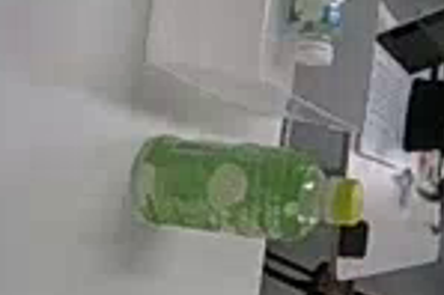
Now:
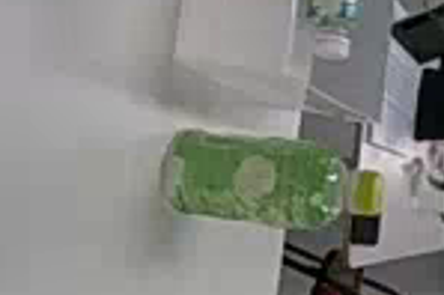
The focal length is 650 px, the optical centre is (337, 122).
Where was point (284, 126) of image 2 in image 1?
[264, 134]
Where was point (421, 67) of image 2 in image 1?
[411, 77]
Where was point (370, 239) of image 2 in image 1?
[359, 252]
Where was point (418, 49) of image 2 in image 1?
[407, 58]
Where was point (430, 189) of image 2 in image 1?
[420, 201]
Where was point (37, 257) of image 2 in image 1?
out of view
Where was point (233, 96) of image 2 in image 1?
[210, 103]
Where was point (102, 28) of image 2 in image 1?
[66, 28]
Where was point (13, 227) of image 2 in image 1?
out of view
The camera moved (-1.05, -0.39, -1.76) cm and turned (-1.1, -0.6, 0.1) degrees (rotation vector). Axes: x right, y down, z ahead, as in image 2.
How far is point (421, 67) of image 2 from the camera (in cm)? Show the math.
Match in image 1: (411, 77)
Lens distortion: small
Corrected for the turn = (411, 77) rotated by (1.1, 0.6, -0.1) degrees = (418, 64)
Disparity in x = 418 - 421 = -3 px, too small to triangulate
Depth ≈ 168.4 cm
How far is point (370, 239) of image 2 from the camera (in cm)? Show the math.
Match in image 1: (359, 252)
Lens distortion: small
Corrected for the turn = (359, 252) rotated by (1.1, 0.6, -0.1) degrees = (366, 239)
Disparity in x = 366 - 370 = -4 px, too small to triangulate
Depth ≈ 138.4 cm
